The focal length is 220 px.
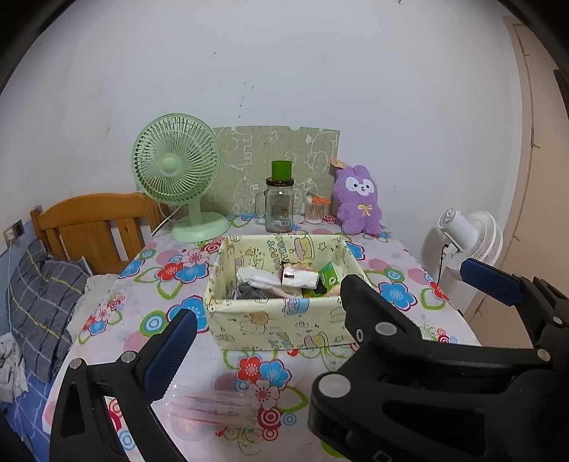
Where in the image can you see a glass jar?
[279,208]

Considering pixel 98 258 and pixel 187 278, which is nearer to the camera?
pixel 187 278

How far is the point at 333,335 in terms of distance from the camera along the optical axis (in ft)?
0.854

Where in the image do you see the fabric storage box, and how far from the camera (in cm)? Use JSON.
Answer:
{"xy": [280, 320], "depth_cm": 23.3}

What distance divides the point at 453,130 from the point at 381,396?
3.169 feet

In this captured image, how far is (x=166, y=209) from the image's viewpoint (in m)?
0.654

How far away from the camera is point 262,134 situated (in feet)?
1.925

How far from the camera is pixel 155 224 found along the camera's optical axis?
2.120 feet

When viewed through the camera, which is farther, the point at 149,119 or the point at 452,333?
the point at 149,119

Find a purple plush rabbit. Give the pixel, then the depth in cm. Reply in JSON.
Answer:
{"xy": [359, 198], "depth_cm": 57.5}

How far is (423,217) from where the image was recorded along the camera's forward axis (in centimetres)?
75.2

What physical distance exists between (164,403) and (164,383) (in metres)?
0.203

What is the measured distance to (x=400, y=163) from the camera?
0.645 metres

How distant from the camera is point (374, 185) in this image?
60.5 centimetres

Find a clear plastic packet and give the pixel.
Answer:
(213,405)

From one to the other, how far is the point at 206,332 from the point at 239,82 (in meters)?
0.646

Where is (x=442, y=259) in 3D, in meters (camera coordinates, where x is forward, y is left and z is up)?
(0.668, -0.586, -0.042)

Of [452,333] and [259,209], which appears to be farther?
[259,209]

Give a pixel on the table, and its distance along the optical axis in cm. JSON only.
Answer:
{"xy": [170, 284], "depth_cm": 38.2}

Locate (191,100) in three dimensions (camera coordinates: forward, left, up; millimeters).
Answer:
(503, 286, 450)

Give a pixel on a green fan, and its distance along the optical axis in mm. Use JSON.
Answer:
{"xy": [177, 166], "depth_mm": 395}

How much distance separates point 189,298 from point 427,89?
95.9 centimetres

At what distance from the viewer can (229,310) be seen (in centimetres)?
21.6
